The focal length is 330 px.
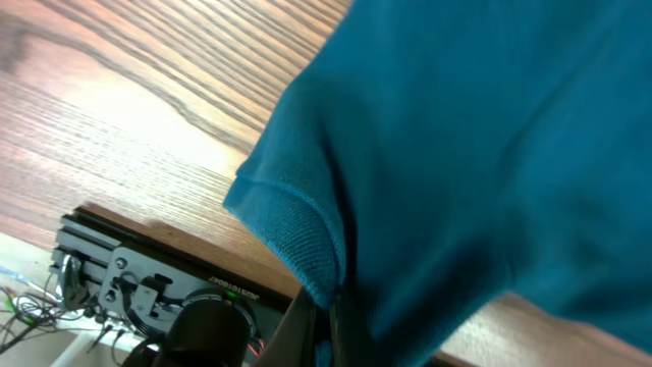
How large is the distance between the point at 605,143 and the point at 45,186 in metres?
0.426

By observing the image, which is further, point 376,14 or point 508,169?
point 508,169

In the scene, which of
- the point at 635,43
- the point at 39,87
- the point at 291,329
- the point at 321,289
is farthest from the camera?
the point at 39,87

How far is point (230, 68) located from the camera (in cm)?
23.7

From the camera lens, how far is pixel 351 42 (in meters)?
0.205

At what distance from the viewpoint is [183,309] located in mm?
275

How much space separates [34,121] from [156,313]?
0.592 feet

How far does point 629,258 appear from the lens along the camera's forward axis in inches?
9.88

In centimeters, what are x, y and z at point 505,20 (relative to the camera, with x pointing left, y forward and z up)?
(-10.8, 19.7, 9.8)

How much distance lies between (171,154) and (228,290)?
120 millimetres

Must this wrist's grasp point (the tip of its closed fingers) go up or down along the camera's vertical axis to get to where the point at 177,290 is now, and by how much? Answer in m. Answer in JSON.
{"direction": "down", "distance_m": 0.054}

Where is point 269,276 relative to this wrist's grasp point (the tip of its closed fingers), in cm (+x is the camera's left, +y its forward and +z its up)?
(5.1, 20.4, -5.0)

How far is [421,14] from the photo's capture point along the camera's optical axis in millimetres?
199

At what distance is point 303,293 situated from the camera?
86 millimetres

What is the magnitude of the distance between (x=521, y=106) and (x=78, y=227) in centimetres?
34.2

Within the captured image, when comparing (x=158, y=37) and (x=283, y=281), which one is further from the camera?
(x=283, y=281)

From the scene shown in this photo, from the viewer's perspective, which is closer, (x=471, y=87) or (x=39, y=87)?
(x=471, y=87)

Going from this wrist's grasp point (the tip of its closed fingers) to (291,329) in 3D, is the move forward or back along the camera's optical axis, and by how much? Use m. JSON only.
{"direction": "back", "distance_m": 0.028}

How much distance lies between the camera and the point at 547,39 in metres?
0.199

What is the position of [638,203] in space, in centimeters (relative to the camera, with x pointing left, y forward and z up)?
(-22.4, 23.5, -1.4)

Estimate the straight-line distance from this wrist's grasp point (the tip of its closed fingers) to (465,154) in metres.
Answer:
0.165

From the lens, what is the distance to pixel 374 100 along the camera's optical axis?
20.3 centimetres

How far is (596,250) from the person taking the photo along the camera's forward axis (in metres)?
0.249

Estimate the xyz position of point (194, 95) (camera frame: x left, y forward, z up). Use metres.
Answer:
(0.098, 0.244, 0.066)

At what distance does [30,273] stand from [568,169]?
1.508 feet

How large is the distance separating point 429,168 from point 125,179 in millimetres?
238

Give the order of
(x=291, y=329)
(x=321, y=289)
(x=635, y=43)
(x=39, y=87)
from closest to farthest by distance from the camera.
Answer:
(x=291, y=329), (x=321, y=289), (x=635, y=43), (x=39, y=87)
